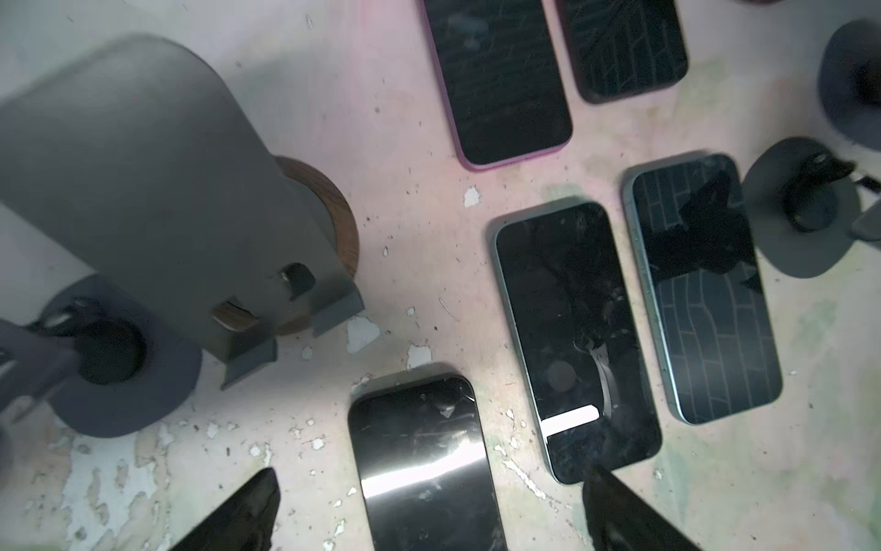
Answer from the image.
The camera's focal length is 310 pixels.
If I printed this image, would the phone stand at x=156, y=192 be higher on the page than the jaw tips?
Yes.
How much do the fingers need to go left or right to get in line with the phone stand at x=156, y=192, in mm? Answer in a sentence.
The lateral move that lines the hand up with the phone stand is 83 mm left.
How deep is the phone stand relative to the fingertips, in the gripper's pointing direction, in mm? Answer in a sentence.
Ignoring sideways offset, the phone stand is ahead of the fingertips along the gripper's axis by 39 mm.
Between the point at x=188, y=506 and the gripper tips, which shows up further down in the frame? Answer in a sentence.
In the frame, the point at x=188, y=506 appears further down.
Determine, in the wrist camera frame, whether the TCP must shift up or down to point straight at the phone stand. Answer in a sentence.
Aiming the end effector at the phone stand requires, in the camera image, a move up.
